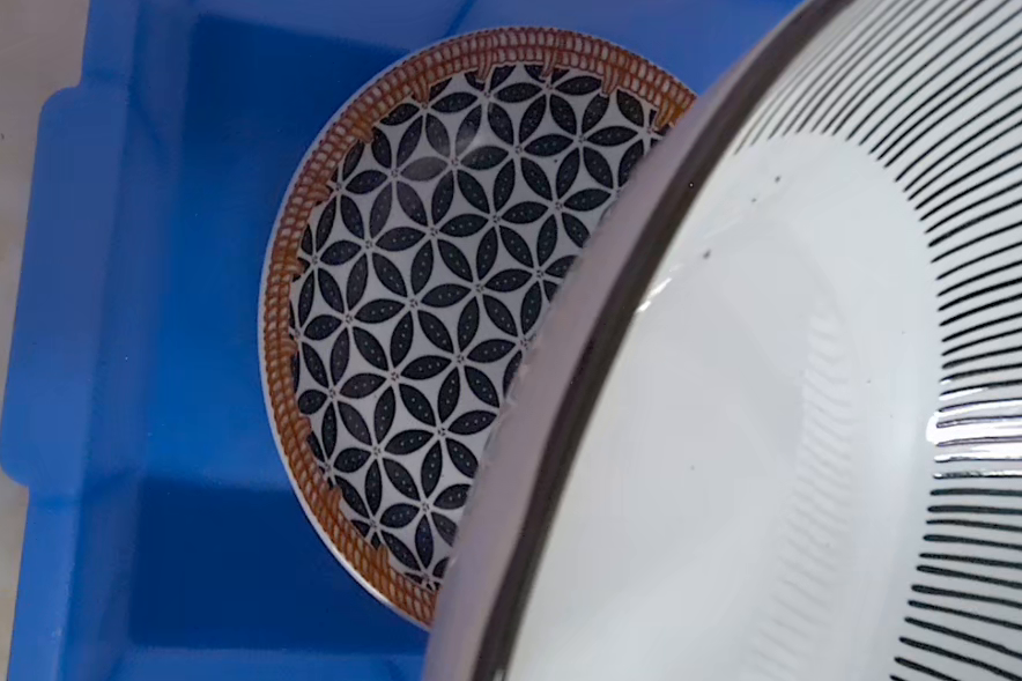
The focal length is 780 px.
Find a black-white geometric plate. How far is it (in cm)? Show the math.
Position in the image: (457, 182)
Edge pixels: (306, 509), (548, 28)
Span in pixels = √((548 − 306)² + (509 − 28)²) = 538 px
Real span ≈ 17.3 cm
Depth = focal length × real span / span in pixels = 780 × 17.3 / 538 = 25.1 cm
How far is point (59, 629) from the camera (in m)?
0.180
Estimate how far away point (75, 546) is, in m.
0.182
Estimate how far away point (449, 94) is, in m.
0.269
